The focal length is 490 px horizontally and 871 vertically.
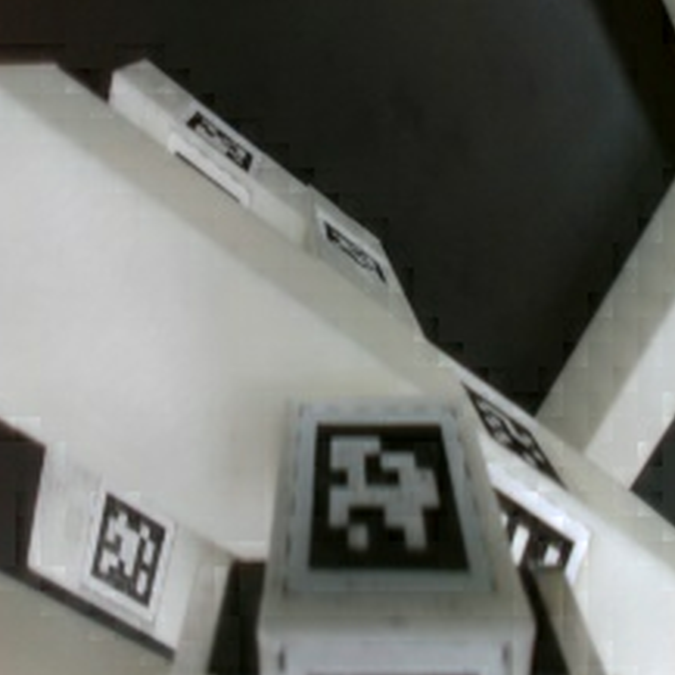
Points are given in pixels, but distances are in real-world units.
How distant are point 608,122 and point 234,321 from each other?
161 millimetres

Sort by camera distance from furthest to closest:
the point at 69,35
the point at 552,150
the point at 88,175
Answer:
the point at 552,150, the point at 69,35, the point at 88,175

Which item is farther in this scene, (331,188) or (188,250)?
(331,188)

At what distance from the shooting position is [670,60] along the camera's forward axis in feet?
0.60

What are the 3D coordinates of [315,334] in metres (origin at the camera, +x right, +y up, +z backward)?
(-0.004, 0.000, -0.085)

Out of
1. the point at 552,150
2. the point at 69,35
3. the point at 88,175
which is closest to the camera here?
the point at 88,175

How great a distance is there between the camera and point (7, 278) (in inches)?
3.22

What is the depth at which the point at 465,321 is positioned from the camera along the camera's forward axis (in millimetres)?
191

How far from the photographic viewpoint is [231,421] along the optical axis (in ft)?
0.28

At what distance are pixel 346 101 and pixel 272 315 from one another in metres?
0.10

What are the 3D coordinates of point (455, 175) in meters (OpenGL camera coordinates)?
(0.044, 0.034, -0.182)

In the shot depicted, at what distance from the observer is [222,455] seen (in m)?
0.09

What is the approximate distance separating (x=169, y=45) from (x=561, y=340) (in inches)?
6.27

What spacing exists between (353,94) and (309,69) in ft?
0.05

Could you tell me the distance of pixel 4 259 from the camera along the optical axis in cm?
8.1

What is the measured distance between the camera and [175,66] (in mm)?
168

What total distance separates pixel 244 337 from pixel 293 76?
0.10 m

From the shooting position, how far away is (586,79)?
7.11 inches

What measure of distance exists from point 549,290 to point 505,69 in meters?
0.05

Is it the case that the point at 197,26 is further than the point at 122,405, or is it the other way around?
the point at 197,26

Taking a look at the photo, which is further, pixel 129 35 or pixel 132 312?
pixel 129 35

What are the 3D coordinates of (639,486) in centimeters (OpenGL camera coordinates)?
(12.9, -3.6, -21.0)

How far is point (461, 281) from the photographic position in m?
0.19
